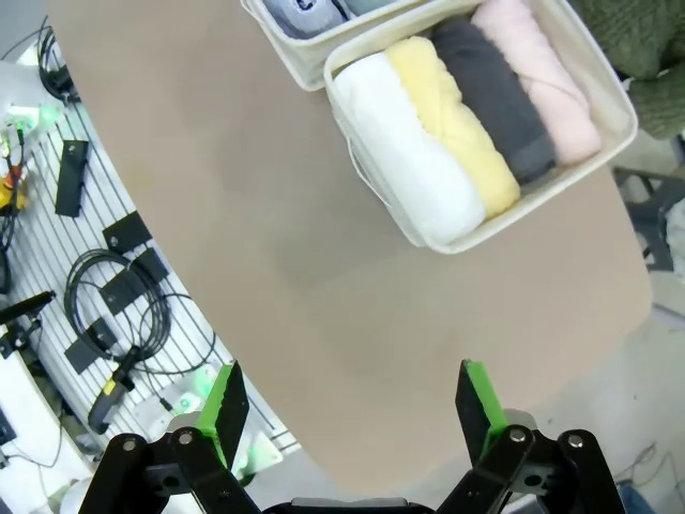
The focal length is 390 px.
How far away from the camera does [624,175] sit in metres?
1.254

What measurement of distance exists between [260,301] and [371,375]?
0.590ft

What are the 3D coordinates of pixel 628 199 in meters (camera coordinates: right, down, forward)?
(1.193, -0.278, 1.299)

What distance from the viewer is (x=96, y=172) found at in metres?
0.621

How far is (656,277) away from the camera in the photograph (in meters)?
1.374

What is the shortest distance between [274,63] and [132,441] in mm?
476

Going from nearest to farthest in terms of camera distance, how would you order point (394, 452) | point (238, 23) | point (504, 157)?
point (504, 157) < point (238, 23) < point (394, 452)

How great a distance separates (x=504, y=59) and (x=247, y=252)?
0.394 metres

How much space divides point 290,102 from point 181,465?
0.454m

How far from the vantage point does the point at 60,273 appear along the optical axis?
653 millimetres

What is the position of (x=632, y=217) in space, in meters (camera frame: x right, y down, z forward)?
(0.962, -0.161, 1.036)

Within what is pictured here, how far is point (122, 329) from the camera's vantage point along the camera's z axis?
661 millimetres

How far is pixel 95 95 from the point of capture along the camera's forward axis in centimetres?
45.7

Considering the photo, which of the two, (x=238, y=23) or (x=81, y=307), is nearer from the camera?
(x=238, y=23)

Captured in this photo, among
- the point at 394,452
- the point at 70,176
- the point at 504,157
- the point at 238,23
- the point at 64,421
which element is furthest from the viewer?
the point at 64,421

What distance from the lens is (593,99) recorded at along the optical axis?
355 mm

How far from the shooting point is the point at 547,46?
363 millimetres

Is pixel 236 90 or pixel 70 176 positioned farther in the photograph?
pixel 70 176

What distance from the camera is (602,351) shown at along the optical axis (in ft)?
1.644

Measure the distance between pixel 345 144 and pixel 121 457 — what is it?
437 mm

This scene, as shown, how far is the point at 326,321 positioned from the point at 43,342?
676 mm

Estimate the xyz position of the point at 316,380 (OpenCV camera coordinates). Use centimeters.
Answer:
(-3.7, 15.7, 51.9)

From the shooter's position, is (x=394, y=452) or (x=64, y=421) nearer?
(x=394, y=452)
